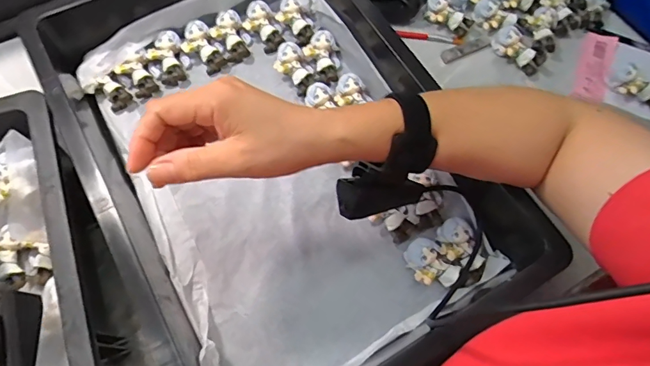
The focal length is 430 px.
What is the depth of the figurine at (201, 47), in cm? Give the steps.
Endpoints: (188, 22), (217, 73)
True size ≈ 6.5 cm
Size in the image = sqrt((217 - 188)^2 + (73 - 22)^2) = 59 px
Depth = focal length * true size / size in the image = 430 * 6.5 / 59 = 47.4 cm
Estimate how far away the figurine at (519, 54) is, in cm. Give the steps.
Endpoints: (496, 32), (542, 64)
True size ≈ 6.4 cm
Size in the image = sqrt((542 - 496)^2 + (64 - 32)^2) = 56 px
Depth = focal length * true size / size in the image = 430 * 6.4 / 56 = 49.1 cm
